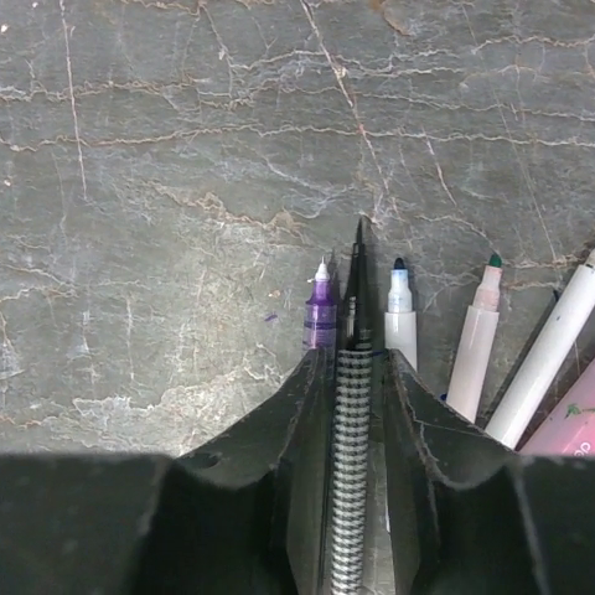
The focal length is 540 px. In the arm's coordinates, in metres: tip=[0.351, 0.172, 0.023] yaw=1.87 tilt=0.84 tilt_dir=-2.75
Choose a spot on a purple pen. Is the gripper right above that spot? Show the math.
Purple pen: pixel (321, 306)
Spot straight below the gripper: (356, 357)
Offset right in the picture ≈ -0.010 m
Offset up in the picture ≈ 0.015 m
Picture right, in the arm's axes = (cos(yaw), sin(yaw)) = (cos(1.87), sin(1.87)) = (-0.295, 0.956)
Picture up, in the arm's axes = (-sin(yaw), cos(yaw)) = (-0.956, -0.295)
Move = offset right × picture right + offset up × picture up = -0.010 × (-0.295, 0.956) + 0.015 × (-0.956, -0.295) = (-0.011, -0.014) m
Goal = tip + move = (0.351, 0.172) + (-0.011, -0.014) = (0.340, 0.158) m
Distance to move = √((-0.011)² + (-0.014)²) = 0.018 m
Lined up (within 0.02 m)? 0.018 < 0.02, so yes
